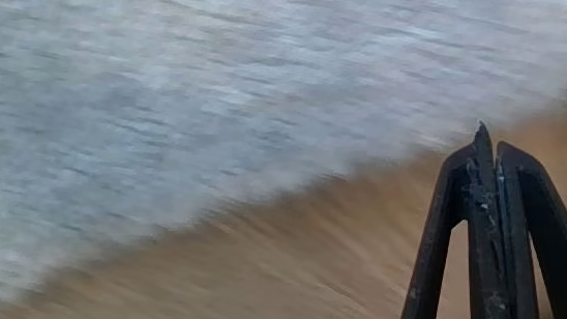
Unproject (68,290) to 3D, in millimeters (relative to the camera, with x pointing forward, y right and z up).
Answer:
(264, -76, -48)

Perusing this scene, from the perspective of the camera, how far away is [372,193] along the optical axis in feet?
0.915

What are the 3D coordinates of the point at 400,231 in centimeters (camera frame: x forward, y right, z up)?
(30.0, 5.3, -3.3)

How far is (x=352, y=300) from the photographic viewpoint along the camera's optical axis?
326mm

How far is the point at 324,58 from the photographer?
0.199m

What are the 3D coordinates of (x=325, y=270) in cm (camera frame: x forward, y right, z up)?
(30.4, 2.0, -5.0)

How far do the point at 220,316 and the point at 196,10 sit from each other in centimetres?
16.0

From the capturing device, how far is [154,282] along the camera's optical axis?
27.5cm

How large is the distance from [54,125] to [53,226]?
1.57 inches

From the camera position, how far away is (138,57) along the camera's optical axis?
0.191 meters

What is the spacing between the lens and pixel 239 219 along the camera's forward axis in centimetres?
26.7

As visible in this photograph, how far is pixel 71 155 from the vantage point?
0.211 metres

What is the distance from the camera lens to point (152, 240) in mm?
255

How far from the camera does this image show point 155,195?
226 mm
